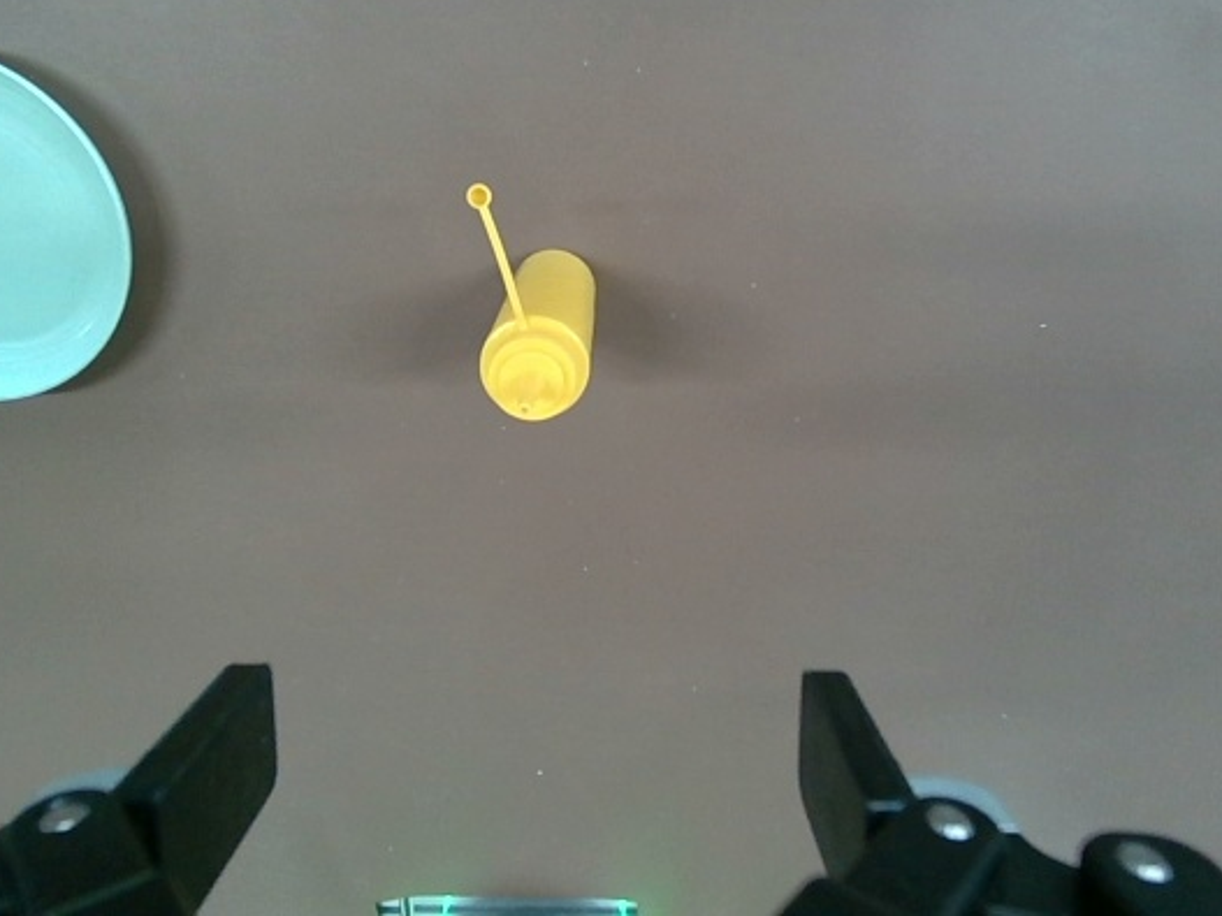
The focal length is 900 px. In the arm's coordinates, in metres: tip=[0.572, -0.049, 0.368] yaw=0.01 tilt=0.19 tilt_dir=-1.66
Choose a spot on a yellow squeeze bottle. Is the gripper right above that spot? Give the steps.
Yellow squeeze bottle: at (539, 346)
Spot straight below the gripper: (582, 336)
Gap right in the image ~ -0.017 m
Gap up in the image ~ 0.002 m
Image right, in the arm's axes = (cos(yaw), sin(yaw)) = (cos(0.01), sin(0.01)) = (1.000, 0.010)
Image up, in the arm's axes = (-sin(yaw), cos(yaw)) = (-0.010, 1.000)
Move = gap right * image right + gap up * image up = -0.017 * (1.000, 0.010) + 0.002 * (-0.010, 1.000) = (-0.017, 0.002) m
Target = tip + move = (0.572, -0.049) + (-0.017, 0.002) = (0.555, -0.047) m
Distance to move = sqrt((-0.017)**2 + 0.002**2) = 0.017 m
Lined up (within 0.02 m)? 0.017 < 0.02, so yes
